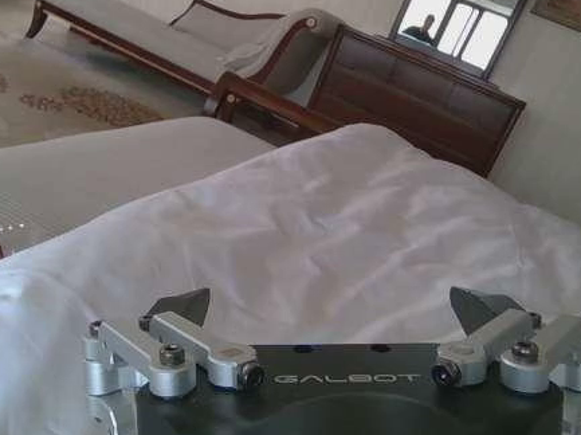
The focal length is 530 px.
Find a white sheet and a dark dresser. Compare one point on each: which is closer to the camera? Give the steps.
White sheet: pixel (334, 238), depth ~ 69.5 cm
Dark dresser: pixel (451, 113), depth ~ 295.9 cm
Comparison: 69.5 < 295.9
Answer: white sheet
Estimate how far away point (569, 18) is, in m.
3.106
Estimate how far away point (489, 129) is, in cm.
292.4
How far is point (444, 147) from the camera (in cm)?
299.8
